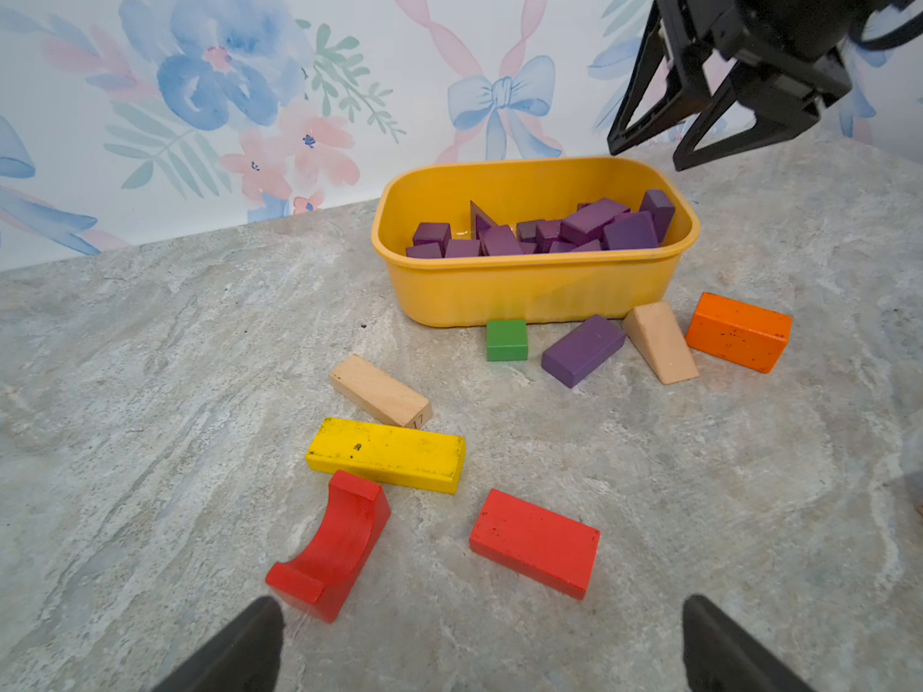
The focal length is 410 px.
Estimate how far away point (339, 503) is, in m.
0.217
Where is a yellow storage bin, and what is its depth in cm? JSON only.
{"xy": [539, 288], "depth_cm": 30.0}
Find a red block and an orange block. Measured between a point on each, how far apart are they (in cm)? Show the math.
Red block: at (531, 540), depth: about 20.6 cm
Orange block: at (740, 332), depth: about 28.2 cm
Gap across the image: about 18.4 cm
Depth gap = 28.2 - 20.6 = 7.6 cm
Straight-line distance = sqrt(gap across the image^2 + depth gap^2) = sqrt(18.4^2 + 7.6^2) = 19.9 cm
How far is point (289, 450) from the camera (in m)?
0.264
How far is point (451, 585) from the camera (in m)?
0.208
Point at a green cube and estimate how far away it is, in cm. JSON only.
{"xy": [506, 332], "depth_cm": 30.9}
